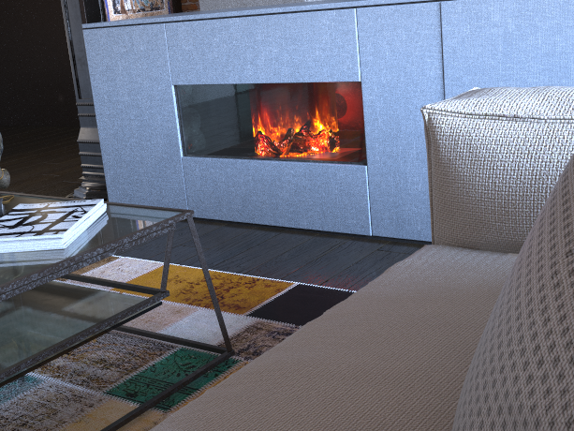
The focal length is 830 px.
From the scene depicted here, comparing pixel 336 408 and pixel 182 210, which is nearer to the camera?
pixel 336 408

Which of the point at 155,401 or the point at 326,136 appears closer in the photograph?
the point at 155,401

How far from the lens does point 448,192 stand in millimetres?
1656

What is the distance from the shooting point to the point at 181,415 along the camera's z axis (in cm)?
111

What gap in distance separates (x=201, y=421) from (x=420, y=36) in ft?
6.24

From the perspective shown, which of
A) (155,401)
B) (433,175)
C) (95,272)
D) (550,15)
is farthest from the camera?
(95,272)

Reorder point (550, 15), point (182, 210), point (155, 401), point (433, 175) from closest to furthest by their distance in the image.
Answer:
point (433, 175) → point (155, 401) → point (182, 210) → point (550, 15)

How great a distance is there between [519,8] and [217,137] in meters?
1.32

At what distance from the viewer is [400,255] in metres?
2.81

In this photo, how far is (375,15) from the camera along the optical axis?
9.05 ft

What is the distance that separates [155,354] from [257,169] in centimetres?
119

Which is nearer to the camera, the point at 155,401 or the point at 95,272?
the point at 155,401

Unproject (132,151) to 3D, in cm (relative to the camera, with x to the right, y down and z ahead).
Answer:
(-67, -28, 359)

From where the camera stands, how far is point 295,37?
116 inches

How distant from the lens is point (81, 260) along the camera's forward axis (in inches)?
67.9

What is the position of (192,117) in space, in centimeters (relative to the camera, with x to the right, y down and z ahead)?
(-38, -40, 337)

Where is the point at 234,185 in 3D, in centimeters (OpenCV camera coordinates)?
(-21, -12, 331)

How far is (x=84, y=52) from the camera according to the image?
385 centimetres

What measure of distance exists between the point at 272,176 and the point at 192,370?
1254 millimetres

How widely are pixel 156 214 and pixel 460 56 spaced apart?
117cm

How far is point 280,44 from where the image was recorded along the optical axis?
9.85 feet

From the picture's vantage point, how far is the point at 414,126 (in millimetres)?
2786

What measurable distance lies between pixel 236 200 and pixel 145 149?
20.0 inches
